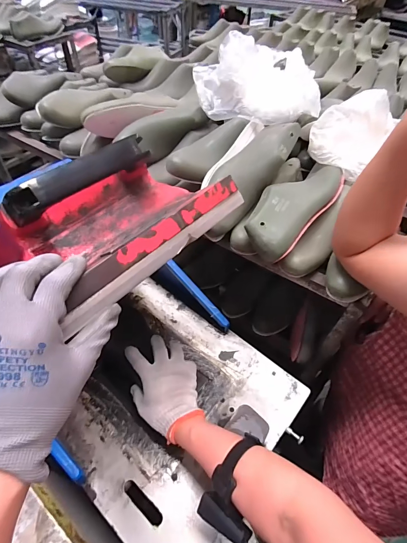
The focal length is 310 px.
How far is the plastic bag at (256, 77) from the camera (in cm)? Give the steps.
Opposite edges: (192, 77), (314, 78)
True size ≈ 25.2 cm
Size in pixels = sqrt((314 - 192)^2 + (78 - 77)^2) = 122 px
Distance from the camera = focal length * true size / size in pixels = 310 * 25.2 / 122 = 64.0 cm
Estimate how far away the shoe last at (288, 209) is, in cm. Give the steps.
Opposite edges: (336, 166), (258, 255)
True size ≈ 21.9 cm
Size in pixels = sqrt((336 - 258)^2 + (255 - 166)^2) = 118 px
Distance from the camera = focal length * true size / size in pixels = 310 * 21.9 / 118 = 57.5 cm
